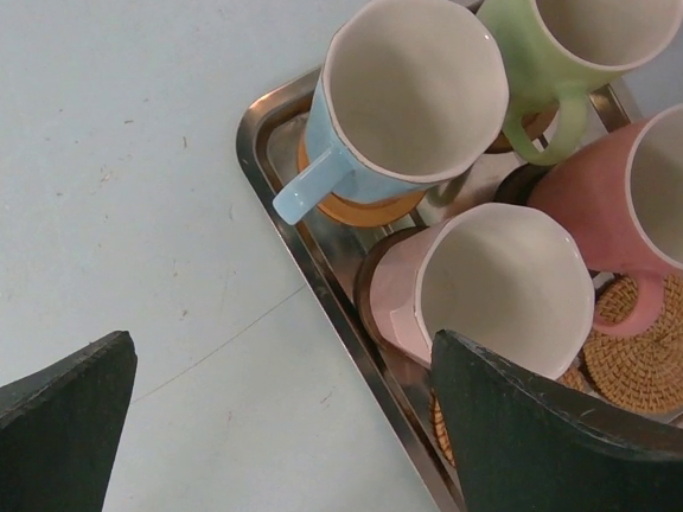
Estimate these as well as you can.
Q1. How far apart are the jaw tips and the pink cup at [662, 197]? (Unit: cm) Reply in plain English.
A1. Straight-line range from the fingertips to the pink cup at [662, 197]: 25.5cm.

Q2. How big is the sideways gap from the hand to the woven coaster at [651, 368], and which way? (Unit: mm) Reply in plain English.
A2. Laterally, the woven coaster at [651, 368] lies away from the gripper tips by 252mm to the right.

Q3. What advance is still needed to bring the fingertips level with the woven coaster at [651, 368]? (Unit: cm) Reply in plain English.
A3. The gripper's remaining advance to be level with the woven coaster at [651, 368] is 9.2cm.

